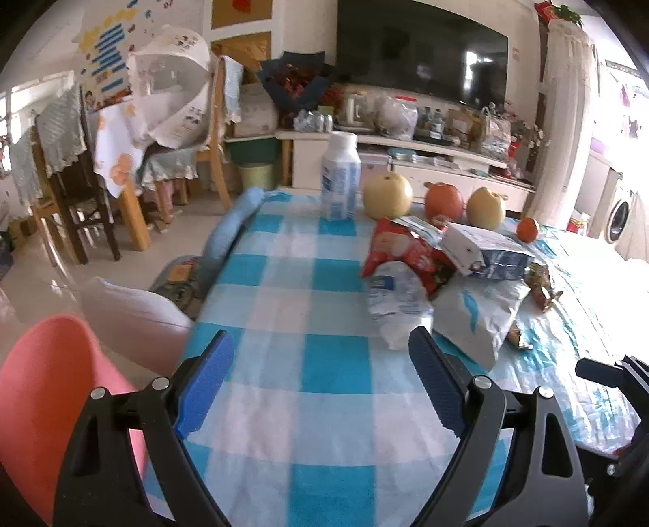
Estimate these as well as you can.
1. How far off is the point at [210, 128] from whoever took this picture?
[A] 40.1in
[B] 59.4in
A
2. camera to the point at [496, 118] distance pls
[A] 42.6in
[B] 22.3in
A
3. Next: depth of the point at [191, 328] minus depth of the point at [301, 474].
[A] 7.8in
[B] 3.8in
B
